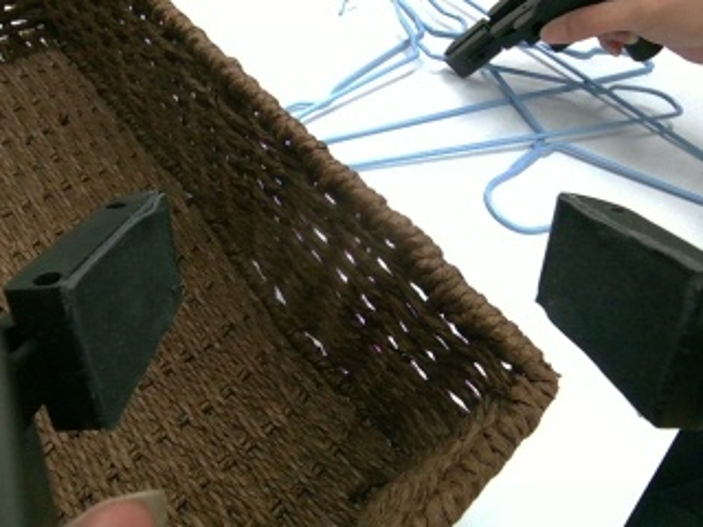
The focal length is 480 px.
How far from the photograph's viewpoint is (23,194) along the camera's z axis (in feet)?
0.84

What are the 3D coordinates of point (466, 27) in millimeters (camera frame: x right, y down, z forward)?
(107, -220, 446)

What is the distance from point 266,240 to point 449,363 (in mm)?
104

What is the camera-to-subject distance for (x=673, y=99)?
433 millimetres

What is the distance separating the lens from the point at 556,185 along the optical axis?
0.35 m

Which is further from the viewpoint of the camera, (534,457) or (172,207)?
(172,207)

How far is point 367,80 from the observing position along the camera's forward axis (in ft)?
1.24

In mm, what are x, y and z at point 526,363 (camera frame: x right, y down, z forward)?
(44, 25, 122)

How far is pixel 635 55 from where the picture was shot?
36.6 centimetres

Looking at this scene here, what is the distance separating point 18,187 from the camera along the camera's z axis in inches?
10.13

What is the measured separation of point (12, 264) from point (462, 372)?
224mm

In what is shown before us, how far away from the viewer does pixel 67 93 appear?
0.30 meters

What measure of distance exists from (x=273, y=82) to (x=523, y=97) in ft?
0.67

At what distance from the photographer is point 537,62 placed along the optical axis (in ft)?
1.43

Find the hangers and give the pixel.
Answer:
[528,132]

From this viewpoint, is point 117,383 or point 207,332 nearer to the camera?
point 117,383

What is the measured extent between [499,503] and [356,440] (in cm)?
7.1
